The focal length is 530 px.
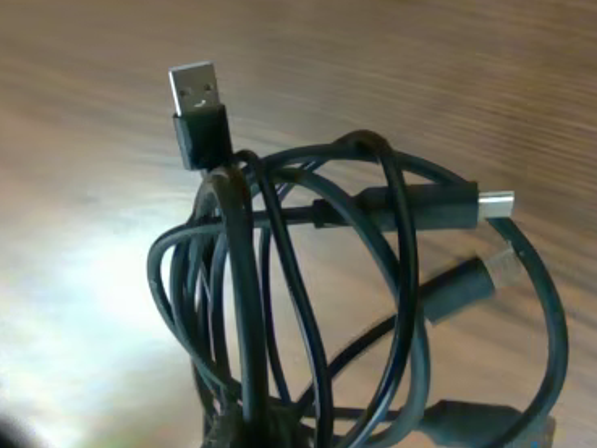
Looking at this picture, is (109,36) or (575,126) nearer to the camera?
(575,126)

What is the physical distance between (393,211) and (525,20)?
3.52 inches

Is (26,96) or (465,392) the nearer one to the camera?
(465,392)

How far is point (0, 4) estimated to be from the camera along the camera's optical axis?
305 millimetres

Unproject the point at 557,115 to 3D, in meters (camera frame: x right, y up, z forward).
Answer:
(0.081, 0.034, 0.172)

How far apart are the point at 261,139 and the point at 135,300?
0.448 ft

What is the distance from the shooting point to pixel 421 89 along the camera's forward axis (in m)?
0.192

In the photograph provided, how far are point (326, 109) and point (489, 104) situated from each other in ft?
0.203

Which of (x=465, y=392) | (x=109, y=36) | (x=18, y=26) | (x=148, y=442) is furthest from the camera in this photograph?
(x=148, y=442)

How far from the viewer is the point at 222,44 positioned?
231 mm

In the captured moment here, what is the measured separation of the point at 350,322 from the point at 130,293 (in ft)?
0.475

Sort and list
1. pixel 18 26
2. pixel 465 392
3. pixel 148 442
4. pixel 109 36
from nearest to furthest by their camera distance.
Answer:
pixel 465 392 < pixel 109 36 < pixel 18 26 < pixel 148 442

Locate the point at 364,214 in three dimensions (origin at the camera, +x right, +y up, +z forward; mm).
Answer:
(16, 2, 128)

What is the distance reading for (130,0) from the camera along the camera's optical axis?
25.1 cm

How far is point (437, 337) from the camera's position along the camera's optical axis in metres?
0.211

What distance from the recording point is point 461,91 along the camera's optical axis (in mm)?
185

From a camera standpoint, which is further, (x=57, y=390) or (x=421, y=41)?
(x=57, y=390)

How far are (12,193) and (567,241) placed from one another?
33.2cm

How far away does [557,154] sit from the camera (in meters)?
0.175

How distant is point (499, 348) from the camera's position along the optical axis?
0.200m

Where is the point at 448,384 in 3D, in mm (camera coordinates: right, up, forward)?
(60, -65, 214)

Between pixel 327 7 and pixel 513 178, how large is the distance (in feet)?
0.305

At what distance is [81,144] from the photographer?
0.297 meters
